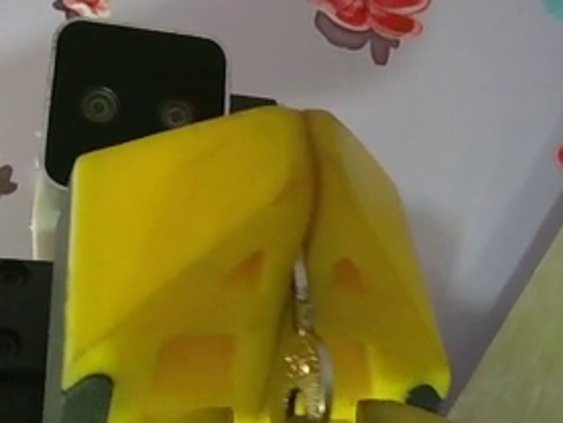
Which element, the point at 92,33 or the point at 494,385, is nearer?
the point at 92,33

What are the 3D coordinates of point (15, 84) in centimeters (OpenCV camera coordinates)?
(-22.3, -10.7, 65.6)

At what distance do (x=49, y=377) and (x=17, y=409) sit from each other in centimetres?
3.5

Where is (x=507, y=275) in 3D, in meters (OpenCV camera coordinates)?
(0.195, 0.054, 0.692)

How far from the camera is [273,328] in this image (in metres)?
0.095

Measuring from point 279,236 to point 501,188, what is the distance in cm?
62.3

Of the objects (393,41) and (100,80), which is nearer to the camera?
(100,80)

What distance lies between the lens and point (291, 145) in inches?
3.66

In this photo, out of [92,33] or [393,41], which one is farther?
[393,41]

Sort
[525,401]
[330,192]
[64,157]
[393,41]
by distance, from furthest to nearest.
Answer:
1. [393,41]
2. [525,401]
3. [64,157]
4. [330,192]

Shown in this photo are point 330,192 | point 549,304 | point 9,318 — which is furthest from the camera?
point 549,304

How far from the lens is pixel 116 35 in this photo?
183mm

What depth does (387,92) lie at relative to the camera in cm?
66.9

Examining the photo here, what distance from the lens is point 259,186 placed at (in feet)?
0.300

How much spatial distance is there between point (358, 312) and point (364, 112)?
1.916 feet

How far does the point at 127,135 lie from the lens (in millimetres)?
180

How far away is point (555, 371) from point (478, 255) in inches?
7.31

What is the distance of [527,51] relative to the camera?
26.31 inches

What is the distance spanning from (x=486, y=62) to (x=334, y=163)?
2.006 feet

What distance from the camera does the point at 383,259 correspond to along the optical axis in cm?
9.5

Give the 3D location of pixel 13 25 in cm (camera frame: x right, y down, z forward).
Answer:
(-22.5, -15.6, 64.9)

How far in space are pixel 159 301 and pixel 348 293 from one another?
0.074 feet

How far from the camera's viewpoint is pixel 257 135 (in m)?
0.095
